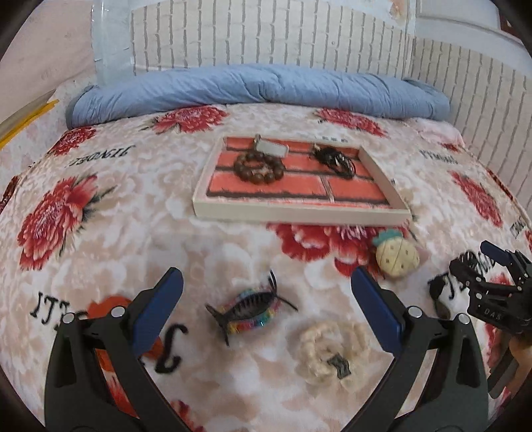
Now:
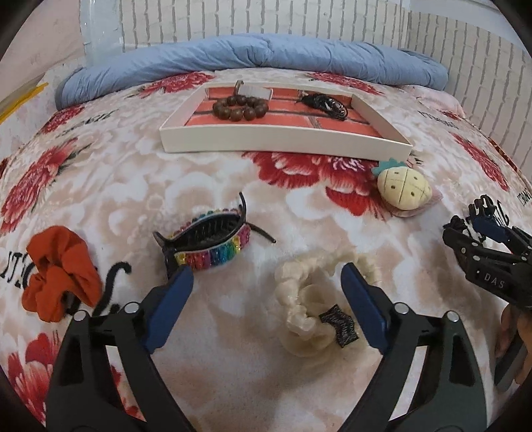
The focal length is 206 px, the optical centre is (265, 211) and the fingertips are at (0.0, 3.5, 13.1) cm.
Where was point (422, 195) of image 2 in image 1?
[410, 266]
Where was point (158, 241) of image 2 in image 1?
[211, 312]
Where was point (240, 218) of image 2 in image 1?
[273, 294]
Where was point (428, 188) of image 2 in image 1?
[416, 258]
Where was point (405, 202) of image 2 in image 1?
[396, 273]
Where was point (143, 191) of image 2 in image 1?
[183, 259]
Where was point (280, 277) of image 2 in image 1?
[304, 340]
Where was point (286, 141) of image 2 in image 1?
[303, 217]
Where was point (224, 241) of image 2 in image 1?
[262, 312]
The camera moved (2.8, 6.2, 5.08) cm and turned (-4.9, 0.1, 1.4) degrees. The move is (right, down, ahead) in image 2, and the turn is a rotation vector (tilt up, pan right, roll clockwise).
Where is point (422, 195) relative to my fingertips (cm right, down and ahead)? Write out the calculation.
Same point in image 1: (410, 266)
Lens distortion: too large to triangulate
Depth ~ 15.8 cm
Right of the camera ~ 15.3 cm
Down from the camera ~ -1.6 cm
From the fingertips = (right, down, depth) - fingertips = (15.3, -1.6, 15.8) - (0.0, 3.5, 13.1) = (15.3, -5.1, 2.7) cm
Is that point where the fingertips would close? no
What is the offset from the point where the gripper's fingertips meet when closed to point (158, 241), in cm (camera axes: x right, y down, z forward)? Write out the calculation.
Same point in image 1: (211, 312)
Lens distortion: large, but it has little effect on this depth
With the camera's turn undone = (211, 312) rotated by (4.9, -0.1, -1.4) degrees = (215, 292)
Disparity in x = 215 - 158 = 57 px
Pixels from centre = 215 - 265 = -50 px
Depth = (focal length * move right - pixels from centre * move ahead) / disparity = (206 * 2.8 - (-50) * 5.08) / 57 = (576.8 - (-254)) / 57 = 830.8 / 57 = 14.6 cm
Right of the camera ~ -8.5 cm
Down from the camera ~ 2.4 cm
From the fingertips = (right, down, depth) - fingertips = (-8.5, 2.4, 14.6) - (0.0, 3.5, 13.1) = (-8.5, -1.1, 1.5) cm
Is that point where the fingertips would close? no
